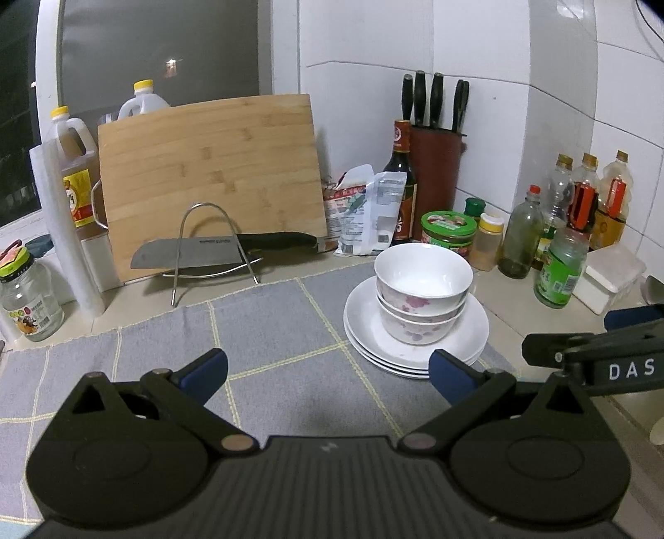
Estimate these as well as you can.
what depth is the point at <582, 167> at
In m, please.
0.450 metres.
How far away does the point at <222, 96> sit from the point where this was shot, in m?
0.534 metres.
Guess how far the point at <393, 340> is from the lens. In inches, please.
14.0 inches.
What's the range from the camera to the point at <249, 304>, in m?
0.445 metres.
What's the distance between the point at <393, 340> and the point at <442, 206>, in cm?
35.4 centimetres.
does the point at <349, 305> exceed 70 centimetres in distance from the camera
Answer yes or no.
No.
